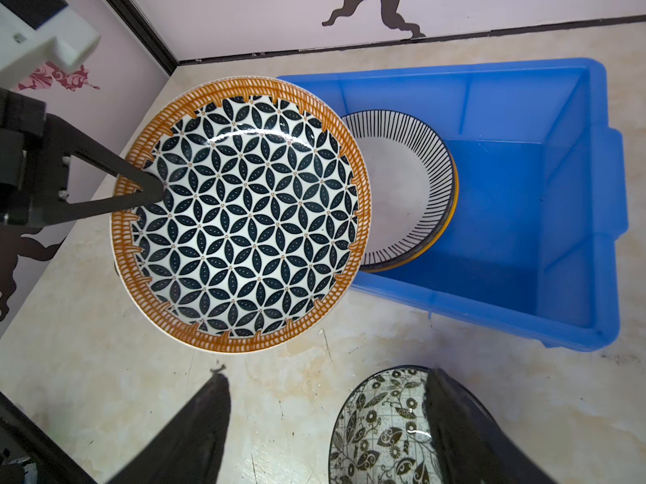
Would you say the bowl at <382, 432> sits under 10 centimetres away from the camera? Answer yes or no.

No

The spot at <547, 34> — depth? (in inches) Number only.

14.9

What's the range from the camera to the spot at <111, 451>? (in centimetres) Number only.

34.7

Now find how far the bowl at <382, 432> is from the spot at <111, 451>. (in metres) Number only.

0.344

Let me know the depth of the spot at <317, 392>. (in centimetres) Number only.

29.8

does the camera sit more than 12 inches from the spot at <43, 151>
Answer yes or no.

No

